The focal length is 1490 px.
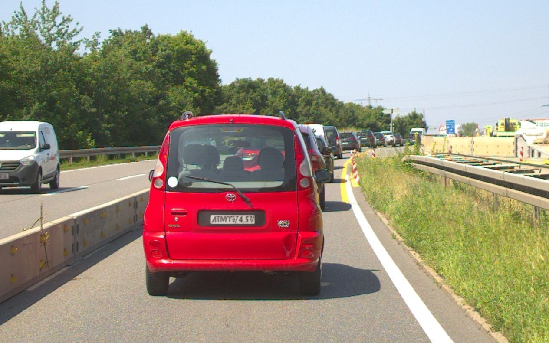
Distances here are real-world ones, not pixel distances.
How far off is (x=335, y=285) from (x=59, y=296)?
2.79 metres

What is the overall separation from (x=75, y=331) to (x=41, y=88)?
6092 cm

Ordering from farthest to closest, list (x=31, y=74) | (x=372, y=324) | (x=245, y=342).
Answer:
(x=31, y=74)
(x=372, y=324)
(x=245, y=342)

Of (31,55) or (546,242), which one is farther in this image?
(31,55)

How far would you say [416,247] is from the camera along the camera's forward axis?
62.8ft

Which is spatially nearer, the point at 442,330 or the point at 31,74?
the point at 442,330

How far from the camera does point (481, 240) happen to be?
15892 mm

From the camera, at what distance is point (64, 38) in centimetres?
7258

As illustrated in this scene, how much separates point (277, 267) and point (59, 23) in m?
60.8

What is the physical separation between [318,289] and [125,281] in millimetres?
2445

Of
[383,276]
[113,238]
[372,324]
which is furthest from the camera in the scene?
[113,238]

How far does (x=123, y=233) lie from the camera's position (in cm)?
2005

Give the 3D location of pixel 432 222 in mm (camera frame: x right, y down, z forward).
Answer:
(1943, 626, 18289)

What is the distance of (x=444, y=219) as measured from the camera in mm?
20446

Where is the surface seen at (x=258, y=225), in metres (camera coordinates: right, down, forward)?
(-0.15, 0.47, 13.08)

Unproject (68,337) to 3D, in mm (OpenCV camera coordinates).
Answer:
(-1522, 1218, 10988)

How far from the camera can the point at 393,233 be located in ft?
71.4

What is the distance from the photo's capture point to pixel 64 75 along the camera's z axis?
2869 inches

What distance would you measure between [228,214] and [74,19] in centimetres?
6142

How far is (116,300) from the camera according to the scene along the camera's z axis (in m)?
13.3

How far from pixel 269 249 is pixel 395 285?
207 cm

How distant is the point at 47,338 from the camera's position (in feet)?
35.6

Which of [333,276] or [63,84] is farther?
[63,84]
